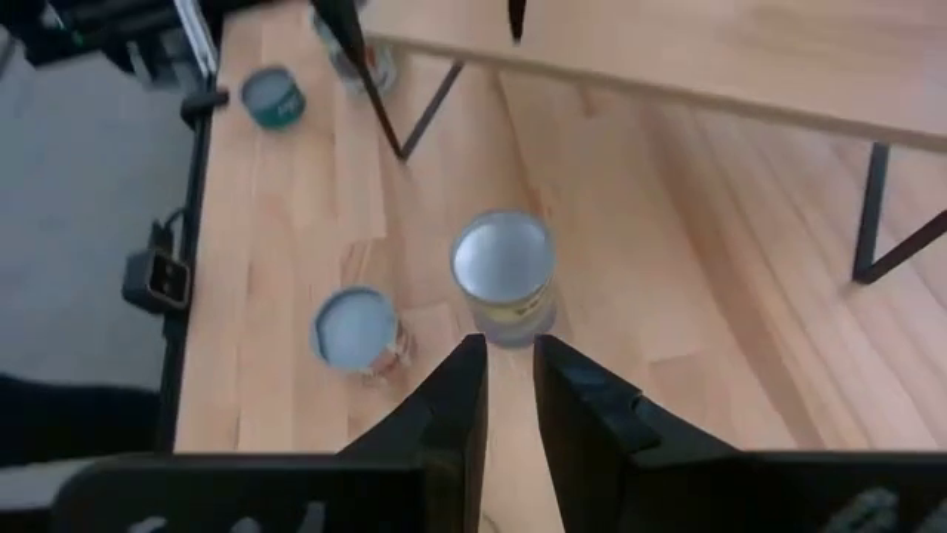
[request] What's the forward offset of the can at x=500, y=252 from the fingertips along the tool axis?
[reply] 19.2 cm along the approach axis.
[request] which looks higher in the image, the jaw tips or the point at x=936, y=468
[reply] The jaw tips are higher in the image.
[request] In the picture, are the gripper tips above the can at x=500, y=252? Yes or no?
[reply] No.
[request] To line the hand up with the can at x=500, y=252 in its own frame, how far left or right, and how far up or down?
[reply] Shift 0.9 cm right and 4.1 cm down.
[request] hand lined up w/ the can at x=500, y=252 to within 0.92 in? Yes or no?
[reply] No
